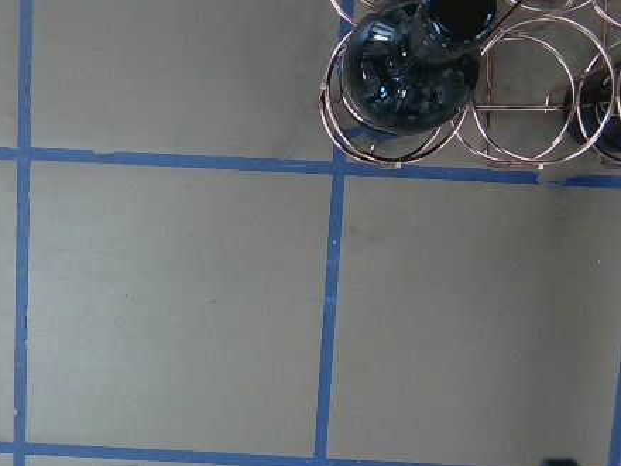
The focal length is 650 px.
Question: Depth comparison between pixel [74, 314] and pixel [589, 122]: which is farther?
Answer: pixel [74, 314]

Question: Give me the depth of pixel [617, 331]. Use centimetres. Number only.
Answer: 52.3

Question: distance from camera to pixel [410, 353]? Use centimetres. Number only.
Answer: 52.2

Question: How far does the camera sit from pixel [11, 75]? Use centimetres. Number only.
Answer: 49.2

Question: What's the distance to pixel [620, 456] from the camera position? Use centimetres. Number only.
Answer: 53.4

